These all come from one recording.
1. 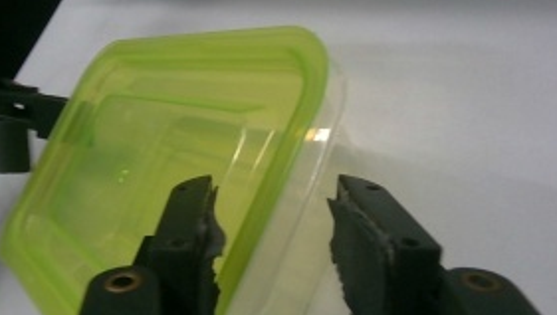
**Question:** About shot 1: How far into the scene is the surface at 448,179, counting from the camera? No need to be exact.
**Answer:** Roughly 13 centimeters from the viewpoint.

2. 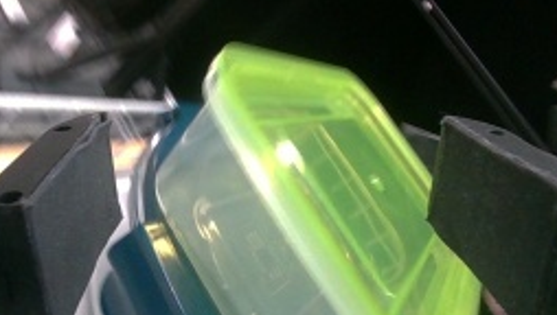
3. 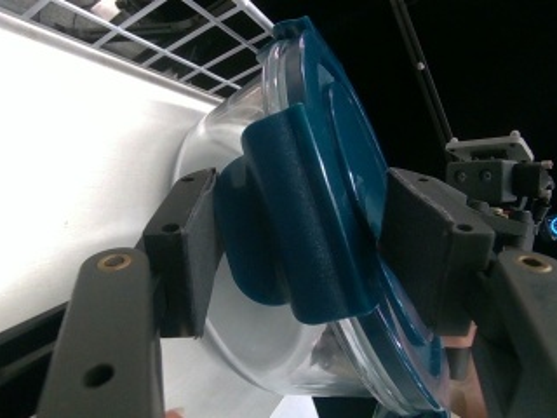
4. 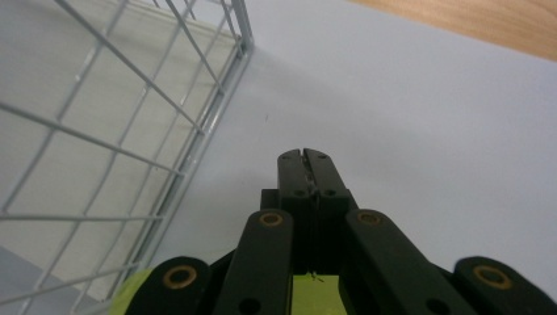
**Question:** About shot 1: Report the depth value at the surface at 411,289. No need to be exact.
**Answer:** Its depth is about 7 centimeters.

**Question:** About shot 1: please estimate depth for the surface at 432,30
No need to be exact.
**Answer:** It's roughly 16 centimeters from the lens.

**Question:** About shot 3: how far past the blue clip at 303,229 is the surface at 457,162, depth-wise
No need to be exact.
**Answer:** Something like 18 centimeters.

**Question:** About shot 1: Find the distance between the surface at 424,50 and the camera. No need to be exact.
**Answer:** Somewhere near 16 centimeters.

